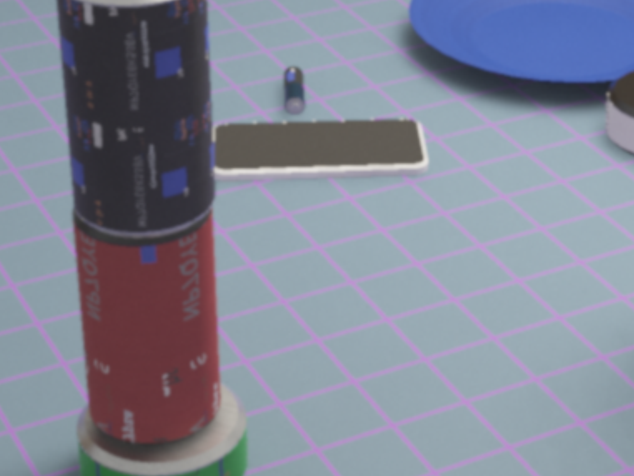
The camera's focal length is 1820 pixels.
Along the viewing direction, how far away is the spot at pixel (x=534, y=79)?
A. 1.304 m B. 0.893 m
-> A.
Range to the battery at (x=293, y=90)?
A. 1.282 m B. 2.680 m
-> A.
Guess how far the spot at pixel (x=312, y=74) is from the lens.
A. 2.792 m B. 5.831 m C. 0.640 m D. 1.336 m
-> D.
